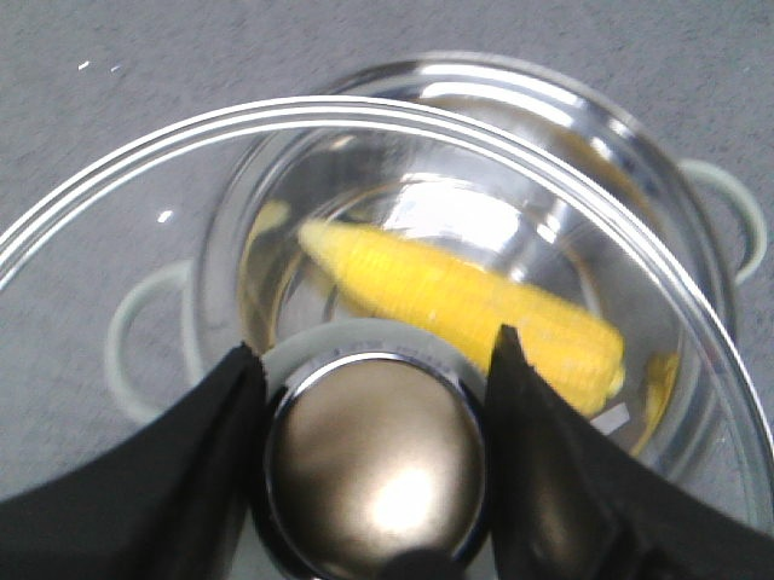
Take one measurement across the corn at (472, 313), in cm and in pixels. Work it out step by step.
Physical span ≈ 18.4 cm
Endpoints: (299, 240), (623, 377)
Apparent span = √((623 - 299)² + (377 - 240)²) = 352 px
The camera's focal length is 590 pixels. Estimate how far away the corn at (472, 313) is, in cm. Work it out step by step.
Distance from the camera = focal length × physical span / apparent span = 590 × 18.4 / 352 = 30.8 cm
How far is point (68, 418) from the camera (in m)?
0.35
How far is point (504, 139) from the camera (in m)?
0.17
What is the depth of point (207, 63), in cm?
47.6
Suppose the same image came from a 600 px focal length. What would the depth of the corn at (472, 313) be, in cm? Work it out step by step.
Distance from the camera = focal length × physical span / apparent span = 600 × 18.4 / 352 = 31.4 cm
